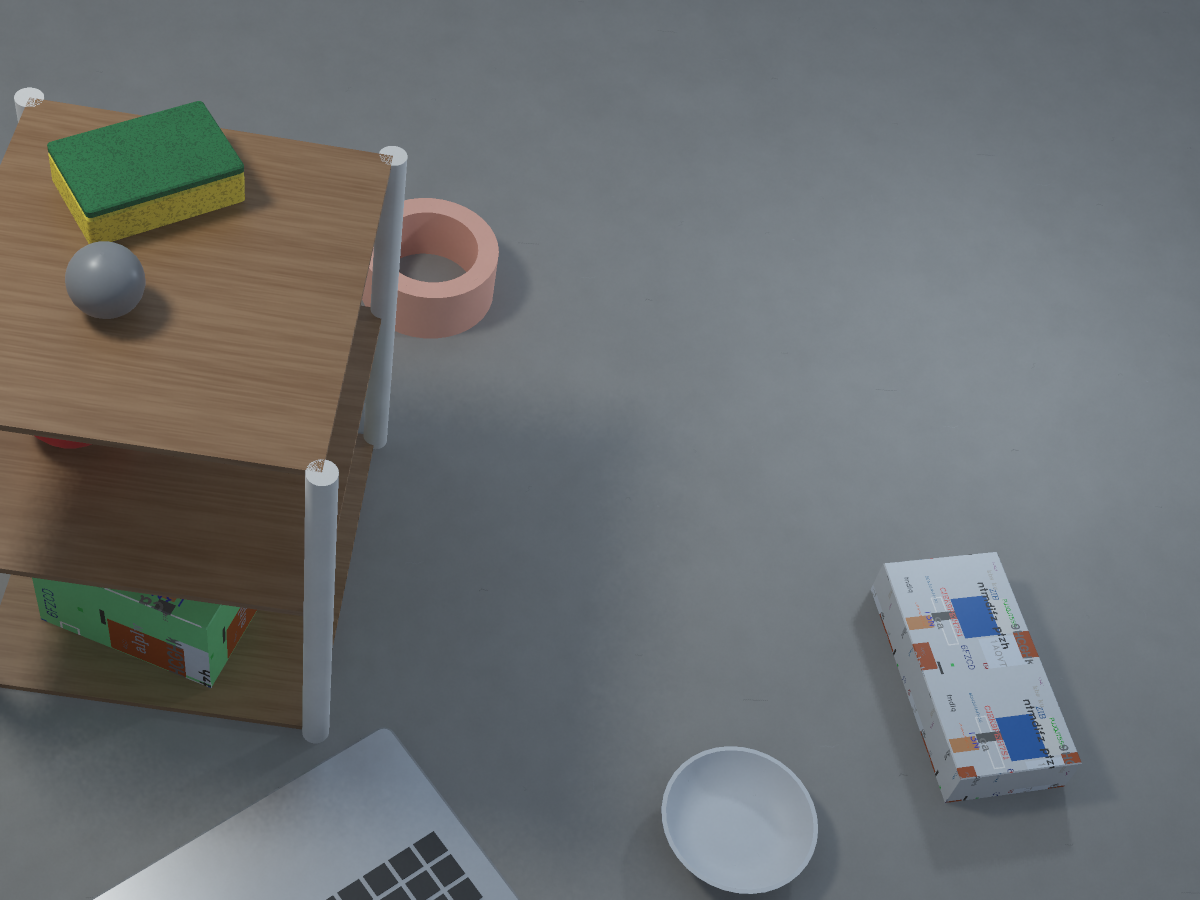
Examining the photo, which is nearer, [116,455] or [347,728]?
[116,455]

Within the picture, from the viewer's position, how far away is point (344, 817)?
1.113 m

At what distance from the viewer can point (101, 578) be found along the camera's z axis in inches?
40.81

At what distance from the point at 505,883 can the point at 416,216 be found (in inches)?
21.93

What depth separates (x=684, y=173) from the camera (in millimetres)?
1538

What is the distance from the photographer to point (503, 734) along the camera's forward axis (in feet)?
3.865

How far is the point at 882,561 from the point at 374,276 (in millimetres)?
442

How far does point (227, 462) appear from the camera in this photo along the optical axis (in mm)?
929

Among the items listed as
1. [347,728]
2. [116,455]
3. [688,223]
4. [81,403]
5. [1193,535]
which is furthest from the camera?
[688,223]

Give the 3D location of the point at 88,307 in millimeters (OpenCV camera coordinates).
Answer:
(-279, -78, 948)

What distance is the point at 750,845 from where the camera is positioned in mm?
1150

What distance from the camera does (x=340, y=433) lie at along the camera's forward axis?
3.696 ft

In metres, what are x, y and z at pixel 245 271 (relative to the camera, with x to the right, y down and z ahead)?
(-0.206, -0.104, 1.008)

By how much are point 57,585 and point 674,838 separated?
1.424ft

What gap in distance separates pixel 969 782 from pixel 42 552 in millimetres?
620

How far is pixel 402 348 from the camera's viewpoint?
1371 mm

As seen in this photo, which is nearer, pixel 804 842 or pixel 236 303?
pixel 236 303
